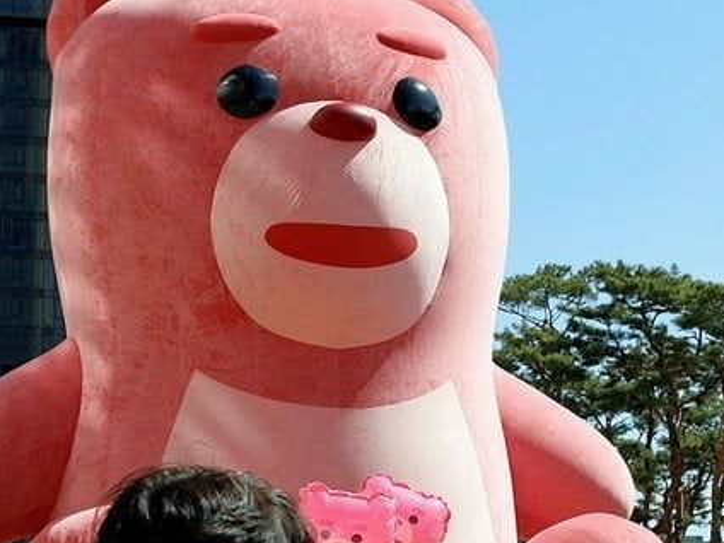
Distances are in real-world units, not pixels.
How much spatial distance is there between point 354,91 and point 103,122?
4.54 feet

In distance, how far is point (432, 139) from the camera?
30.4ft

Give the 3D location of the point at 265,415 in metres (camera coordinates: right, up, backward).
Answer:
(-0.50, -0.75, -8.96)

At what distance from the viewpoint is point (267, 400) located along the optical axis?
29.6ft

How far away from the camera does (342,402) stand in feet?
29.8

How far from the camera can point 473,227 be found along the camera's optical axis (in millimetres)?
9443

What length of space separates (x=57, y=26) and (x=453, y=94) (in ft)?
7.97

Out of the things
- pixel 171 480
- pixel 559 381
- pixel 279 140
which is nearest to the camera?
pixel 171 480

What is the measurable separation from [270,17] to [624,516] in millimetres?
3675

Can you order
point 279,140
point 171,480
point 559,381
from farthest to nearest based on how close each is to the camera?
point 559,381 > point 279,140 > point 171,480

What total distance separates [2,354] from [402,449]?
6409 centimetres

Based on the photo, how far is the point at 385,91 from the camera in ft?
30.0

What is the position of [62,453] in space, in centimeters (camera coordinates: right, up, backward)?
(-166, -101, -955)

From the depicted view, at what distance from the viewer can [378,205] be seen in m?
8.72

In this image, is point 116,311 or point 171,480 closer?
point 171,480

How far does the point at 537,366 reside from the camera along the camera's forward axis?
30.1 meters

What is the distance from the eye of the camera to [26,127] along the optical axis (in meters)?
73.2

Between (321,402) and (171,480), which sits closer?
(171,480)

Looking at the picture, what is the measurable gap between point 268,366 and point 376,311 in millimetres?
642

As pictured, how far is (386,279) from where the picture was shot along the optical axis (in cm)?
887

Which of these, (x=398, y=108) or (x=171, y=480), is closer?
(x=171, y=480)

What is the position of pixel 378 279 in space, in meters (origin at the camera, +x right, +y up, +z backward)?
(0.08, -0.04, -8.85)

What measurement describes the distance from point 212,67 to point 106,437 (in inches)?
80.8
